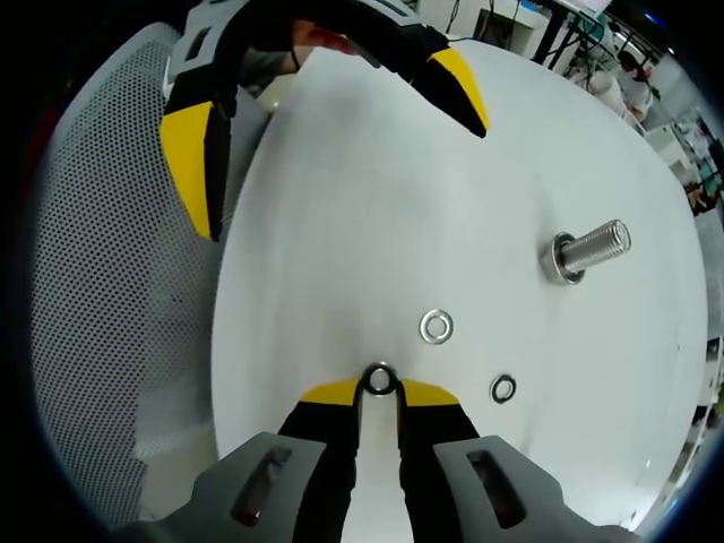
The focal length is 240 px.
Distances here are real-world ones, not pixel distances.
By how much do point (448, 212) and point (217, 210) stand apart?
130 mm

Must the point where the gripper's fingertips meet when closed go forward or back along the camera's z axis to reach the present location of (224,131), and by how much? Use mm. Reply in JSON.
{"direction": "back", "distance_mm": 62}

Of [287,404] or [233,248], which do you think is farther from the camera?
[233,248]

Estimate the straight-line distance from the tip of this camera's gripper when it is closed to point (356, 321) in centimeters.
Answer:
3.9

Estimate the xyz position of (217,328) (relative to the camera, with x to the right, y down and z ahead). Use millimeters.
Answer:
(-100, 34, 133)

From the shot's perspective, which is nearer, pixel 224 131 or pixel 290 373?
pixel 224 131

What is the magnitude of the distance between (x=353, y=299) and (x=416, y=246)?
49mm

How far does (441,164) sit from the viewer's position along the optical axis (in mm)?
153

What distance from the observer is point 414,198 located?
0.15 meters

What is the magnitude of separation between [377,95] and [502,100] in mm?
137

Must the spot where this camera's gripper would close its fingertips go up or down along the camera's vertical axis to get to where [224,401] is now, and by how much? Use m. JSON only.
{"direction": "down", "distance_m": 0.021}

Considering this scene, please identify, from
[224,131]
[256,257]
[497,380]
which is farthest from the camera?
[256,257]

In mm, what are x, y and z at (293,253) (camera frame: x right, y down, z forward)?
(-47, -14, 142)

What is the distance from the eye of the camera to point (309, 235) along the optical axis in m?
0.14

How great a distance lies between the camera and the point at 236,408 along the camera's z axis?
12.2 centimetres

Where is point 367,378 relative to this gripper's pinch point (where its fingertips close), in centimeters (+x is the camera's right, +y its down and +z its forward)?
(-0.6, -0.6, -0.1)

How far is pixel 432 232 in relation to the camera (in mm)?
142

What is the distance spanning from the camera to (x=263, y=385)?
0.411 ft

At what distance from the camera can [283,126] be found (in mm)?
166

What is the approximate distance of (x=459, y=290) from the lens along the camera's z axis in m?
0.14

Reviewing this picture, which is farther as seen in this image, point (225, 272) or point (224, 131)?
point (225, 272)

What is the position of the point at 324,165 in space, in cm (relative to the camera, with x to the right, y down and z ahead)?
(-3.2, -7.9, 15.5)

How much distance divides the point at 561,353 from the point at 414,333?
11.3cm

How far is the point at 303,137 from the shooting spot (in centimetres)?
16.2

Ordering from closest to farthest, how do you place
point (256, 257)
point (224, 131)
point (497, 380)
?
point (224, 131) < point (497, 380) < point (256, 257)

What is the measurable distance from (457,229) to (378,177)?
0.06 metres

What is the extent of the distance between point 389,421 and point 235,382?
9.8 cm
